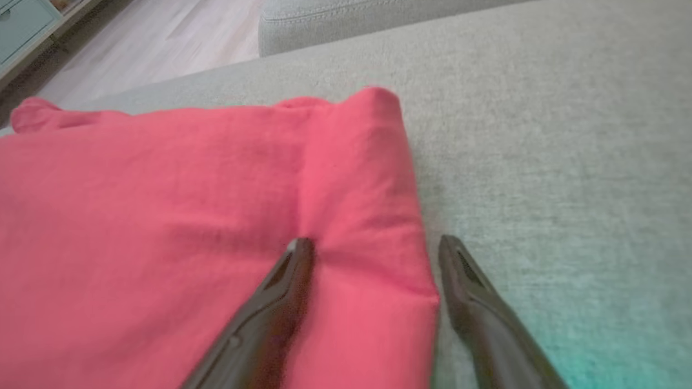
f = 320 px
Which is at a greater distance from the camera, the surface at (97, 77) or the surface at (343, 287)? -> The surface at (97, 77)
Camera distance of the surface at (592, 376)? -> 6.6 centimeters
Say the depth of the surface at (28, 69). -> 190.0 centimeters
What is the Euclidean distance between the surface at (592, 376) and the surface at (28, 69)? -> 271.8 centimeters
